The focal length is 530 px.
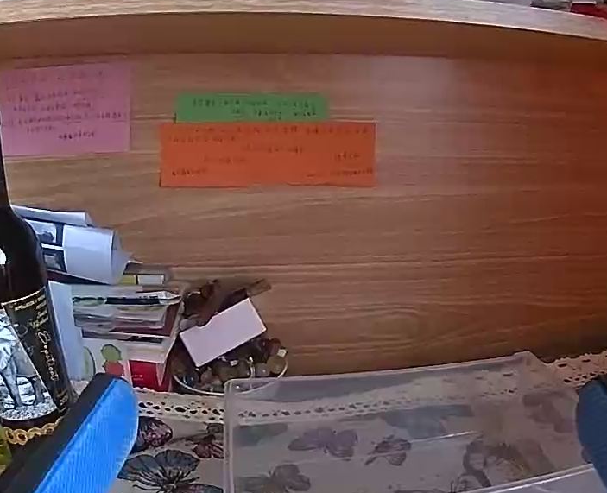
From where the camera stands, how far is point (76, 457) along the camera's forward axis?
86 millimetres

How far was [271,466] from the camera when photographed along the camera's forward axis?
40.2cm

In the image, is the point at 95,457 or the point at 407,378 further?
the point at 407,378

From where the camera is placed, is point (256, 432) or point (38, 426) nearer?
point (38, 426)

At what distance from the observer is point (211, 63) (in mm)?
472

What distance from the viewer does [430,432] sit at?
1.442 ft

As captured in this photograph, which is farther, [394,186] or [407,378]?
[394,186]

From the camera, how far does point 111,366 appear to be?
1.373ft

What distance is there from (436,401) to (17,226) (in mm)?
395

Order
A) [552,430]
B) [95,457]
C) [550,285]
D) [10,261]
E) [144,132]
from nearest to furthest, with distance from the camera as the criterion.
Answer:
[95,457] < [10,261] < [552,430] < [144,132] < [550,285]

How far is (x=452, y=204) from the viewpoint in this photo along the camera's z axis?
53.2cm

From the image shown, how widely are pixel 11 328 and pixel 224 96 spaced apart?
0.283 meters

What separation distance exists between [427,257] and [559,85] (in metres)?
0.238

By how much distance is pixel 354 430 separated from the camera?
0.449m

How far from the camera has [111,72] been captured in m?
0.464

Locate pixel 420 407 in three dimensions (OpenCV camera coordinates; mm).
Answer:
(109, 153, 480)

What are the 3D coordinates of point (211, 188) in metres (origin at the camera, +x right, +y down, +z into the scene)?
(-0.089, -0.055, 0.506)

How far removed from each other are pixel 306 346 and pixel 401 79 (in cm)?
29.0

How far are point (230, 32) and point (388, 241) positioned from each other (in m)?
0.275

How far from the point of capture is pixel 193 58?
1.537 ft

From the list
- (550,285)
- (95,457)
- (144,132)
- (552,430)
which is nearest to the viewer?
(95,457)

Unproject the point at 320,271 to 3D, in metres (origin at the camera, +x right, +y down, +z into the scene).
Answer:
(0.017, 0.025, 0.538)

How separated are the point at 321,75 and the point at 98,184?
24.1 centimetres
